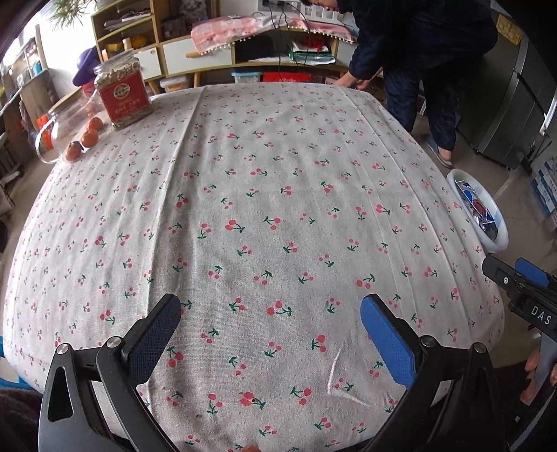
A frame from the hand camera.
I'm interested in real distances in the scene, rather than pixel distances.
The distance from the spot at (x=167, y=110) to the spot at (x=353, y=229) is 370 millimetres.
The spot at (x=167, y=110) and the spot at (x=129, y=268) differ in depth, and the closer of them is the spot at (x=129, y=268).
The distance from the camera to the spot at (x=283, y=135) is 278 millimetres.
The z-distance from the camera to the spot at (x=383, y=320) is 83 millimetres.
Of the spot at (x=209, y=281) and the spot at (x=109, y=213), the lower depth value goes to the spot at (x=209, y=281).
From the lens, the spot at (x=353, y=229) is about 198 millimetres away.
